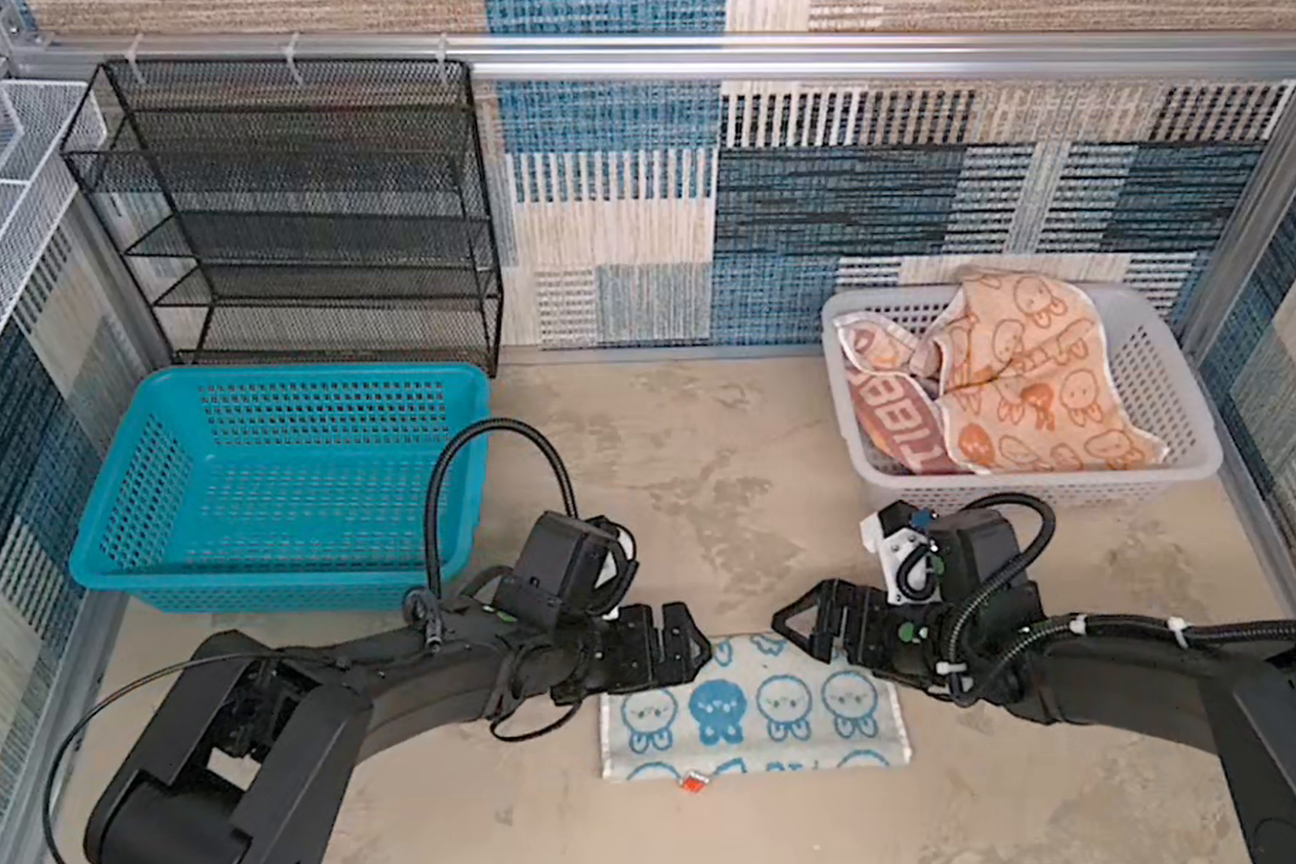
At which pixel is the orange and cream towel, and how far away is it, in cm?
(1032, 386), 114.0 cm
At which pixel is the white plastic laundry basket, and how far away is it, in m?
(1162, 339), 1.106 m
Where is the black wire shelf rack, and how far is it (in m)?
(268, 209), 1.113 m
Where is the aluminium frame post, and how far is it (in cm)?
(1267, 267), 112.2 cm
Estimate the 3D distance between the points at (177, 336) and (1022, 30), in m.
0.948
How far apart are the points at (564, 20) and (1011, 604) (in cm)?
62.7
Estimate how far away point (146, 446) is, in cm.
105.0
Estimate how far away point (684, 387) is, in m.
1.202
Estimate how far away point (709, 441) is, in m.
1.149
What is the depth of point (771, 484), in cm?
110.2
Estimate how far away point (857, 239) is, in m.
1.161
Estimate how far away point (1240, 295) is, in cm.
117.4
